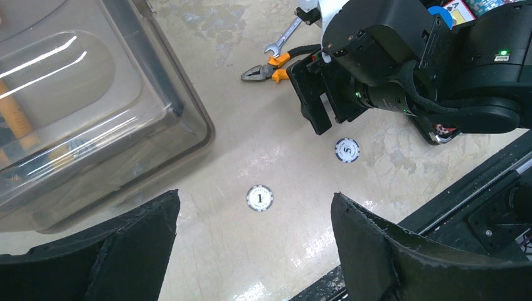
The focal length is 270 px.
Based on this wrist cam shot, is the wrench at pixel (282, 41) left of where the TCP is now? no
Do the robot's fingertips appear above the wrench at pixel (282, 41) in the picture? no
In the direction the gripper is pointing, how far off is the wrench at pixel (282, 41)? 35 cm
